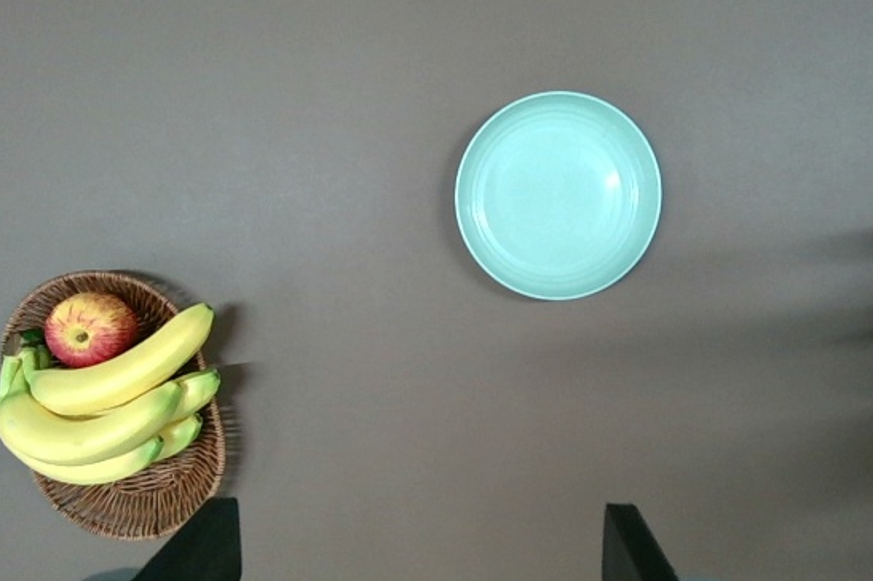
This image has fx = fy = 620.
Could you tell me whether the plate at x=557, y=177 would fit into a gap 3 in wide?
No.
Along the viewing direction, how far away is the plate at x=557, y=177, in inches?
Roughly 24.0 in.
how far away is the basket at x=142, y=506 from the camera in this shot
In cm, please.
Roughly 64.7 cm.
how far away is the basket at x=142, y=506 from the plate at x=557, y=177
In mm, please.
Roughly 549 mm.
